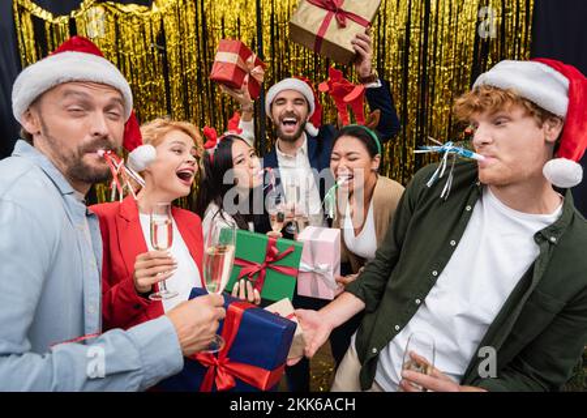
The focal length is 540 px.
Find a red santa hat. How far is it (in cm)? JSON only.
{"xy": [69, 71], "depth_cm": 111.4}
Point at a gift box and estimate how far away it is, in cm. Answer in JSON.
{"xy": [239, 353], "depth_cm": 107.5}
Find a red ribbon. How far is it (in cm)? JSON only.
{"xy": [230, 367], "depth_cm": 107.2}
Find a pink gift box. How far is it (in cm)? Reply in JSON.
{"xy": [320, 263], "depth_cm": 154.1}
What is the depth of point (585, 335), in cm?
111.8
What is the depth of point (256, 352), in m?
1.07
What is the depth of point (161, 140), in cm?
161.3
